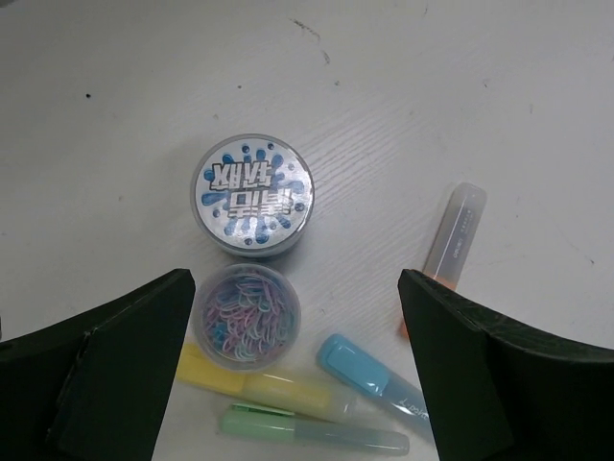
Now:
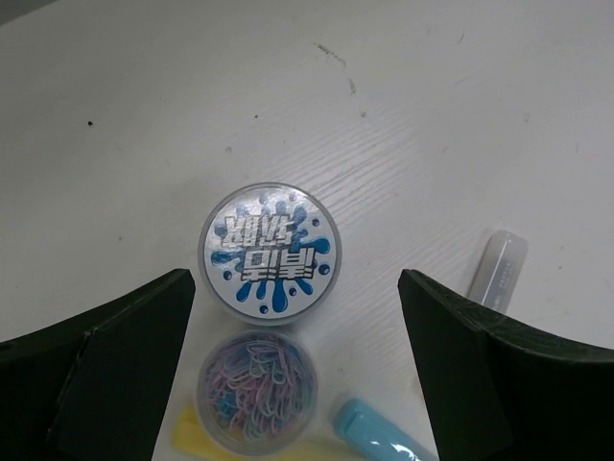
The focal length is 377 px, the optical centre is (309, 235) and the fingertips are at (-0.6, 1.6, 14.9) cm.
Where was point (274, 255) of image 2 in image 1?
[256, 195]
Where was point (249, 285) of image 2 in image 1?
[235, 221]
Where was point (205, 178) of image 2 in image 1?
[196, 142]
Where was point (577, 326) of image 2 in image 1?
[532, 268]
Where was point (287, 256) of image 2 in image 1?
[267, 196]
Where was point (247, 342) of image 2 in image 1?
[236, 280]
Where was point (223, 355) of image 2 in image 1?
[216, 292]
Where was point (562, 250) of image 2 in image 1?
[518, 200]
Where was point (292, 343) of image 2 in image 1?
[275, 277]
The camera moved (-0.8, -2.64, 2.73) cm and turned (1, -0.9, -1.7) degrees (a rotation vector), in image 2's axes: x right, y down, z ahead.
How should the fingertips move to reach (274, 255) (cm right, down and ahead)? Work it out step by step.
Match in image 1: (256, 195)
Lens distortion: small
Without the rotation = (256, 195) rotated by (-1, 0.9, 1.7) degrees = (263, 200)
Disparity in y = 200 − 255 = -55 px
Pixels from centre = 200 − 235 = -35 px
Depth = (focal length × move down − pixels from centre × move ahead) ÷ disparity = (377 × (-2.64) − (-35) × 2.73) ÷ (-55) = (-995.28 − (-95.55)) ÷ (-55) = -899.73 ÷ (-55) = 16.4 cm
Right of the camera = (x − centre x) × depth ÷ focal length = (274 − 309) × 16.4 ÷ 377 = -1.5 cm
Down from the camera = (y − centre y) × depth ÷ focal length = (255 − 235) × 16.4 ÷ 377 = 0.9 cm
Offset = (right, down, depth) − fingertips = (-1.5, 0.9, 16.4) − (-0.6, 1.6, 14.9) = (-0.9, -0.7, 1.5) cm
Between the fingers? no
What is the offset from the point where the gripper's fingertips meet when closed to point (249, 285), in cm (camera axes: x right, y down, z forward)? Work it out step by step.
Match in image 1: (235, 221)
Lens distortion: small
Without the rotation = (235, 221) rotated by (-1, 0.9, 1.7) degrees = (242, 226)
Disparity in y = 226 − 285 = -59 px
Pixels from centre = 226 − 235 = -9 px
Depth = (focal length × move down − pixels from centre × move ahead) ÷ disparity = (377 × (-2.64) − (-9) × 2.73) ÷ (-59) = (-995.28 − (-24.57)) ÷ (-59) = -970.71 ÷ (-59) = 16.5 cm
Right of the camera = (x − centre x) × depth ÷ focal length = (249 − 309) × 16.5 ÷ 377 = -2.6 cm
Down from the camera = (y − centre y) × depth ÷ focal length = (285 − 235) × 16.5 ÷ 377 = 2.2 cm
Offset = (right, down, depth) − fingertips = (-2.6, 2.2, 16.5) − (-0.6, 1.6, 14.9) = (-2.0, 0.6, 1.6) cm
Between the fingers? maybe
